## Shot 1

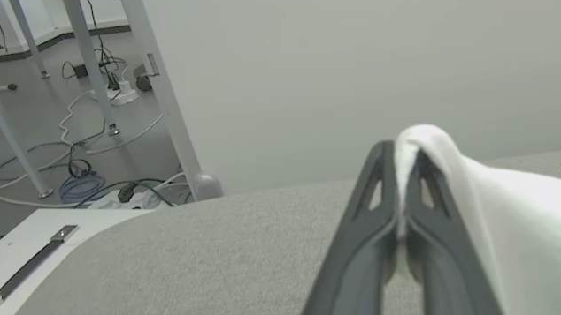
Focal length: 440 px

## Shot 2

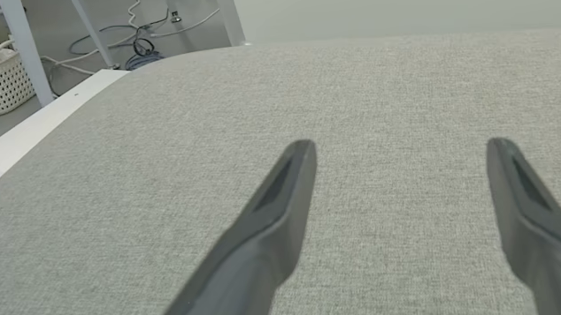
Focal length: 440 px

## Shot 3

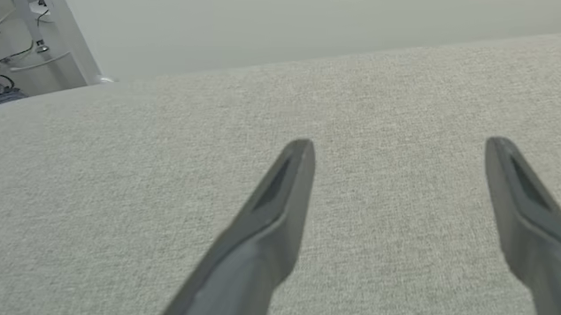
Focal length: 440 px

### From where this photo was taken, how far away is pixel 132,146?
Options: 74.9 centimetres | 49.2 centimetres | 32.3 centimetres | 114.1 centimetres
32.3 centimetres

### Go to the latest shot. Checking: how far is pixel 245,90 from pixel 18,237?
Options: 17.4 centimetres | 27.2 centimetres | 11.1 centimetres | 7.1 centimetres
17.4 centimetres

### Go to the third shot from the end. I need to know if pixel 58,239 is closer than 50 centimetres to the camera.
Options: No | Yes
No

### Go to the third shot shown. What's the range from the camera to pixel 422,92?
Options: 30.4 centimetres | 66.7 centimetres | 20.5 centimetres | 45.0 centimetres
30.4 centimetres

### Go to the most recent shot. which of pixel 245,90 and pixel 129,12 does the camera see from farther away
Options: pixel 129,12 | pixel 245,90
pixel 129,12

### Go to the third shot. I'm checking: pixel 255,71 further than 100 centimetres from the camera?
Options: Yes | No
No

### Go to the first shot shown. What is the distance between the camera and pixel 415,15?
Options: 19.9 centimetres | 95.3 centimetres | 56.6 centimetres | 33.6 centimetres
56.6 centimetres

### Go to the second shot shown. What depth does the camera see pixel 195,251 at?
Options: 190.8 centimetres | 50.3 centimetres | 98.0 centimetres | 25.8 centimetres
25.8 centimetres

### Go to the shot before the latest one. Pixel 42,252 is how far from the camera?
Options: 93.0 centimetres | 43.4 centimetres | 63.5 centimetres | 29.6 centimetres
29.6 centimetres

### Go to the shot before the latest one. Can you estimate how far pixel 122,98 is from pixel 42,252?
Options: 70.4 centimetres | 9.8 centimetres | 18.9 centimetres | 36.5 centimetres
18.9 centimetres

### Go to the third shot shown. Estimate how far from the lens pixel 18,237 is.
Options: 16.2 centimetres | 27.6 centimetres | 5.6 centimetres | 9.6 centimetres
27.6 centimetres

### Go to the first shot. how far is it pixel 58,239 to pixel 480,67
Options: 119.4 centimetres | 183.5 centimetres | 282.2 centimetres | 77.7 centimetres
77.7 centimetres

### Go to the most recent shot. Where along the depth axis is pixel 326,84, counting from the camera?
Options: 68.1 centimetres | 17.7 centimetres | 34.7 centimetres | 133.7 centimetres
34.7 centimetres

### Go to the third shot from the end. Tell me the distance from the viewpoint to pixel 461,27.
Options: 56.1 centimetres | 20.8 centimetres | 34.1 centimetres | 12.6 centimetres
56.1 centimetres

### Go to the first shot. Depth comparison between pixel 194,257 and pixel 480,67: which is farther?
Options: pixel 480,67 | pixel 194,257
pixel 480,67

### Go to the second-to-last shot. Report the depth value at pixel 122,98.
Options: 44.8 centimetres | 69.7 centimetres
44.8 centimetres

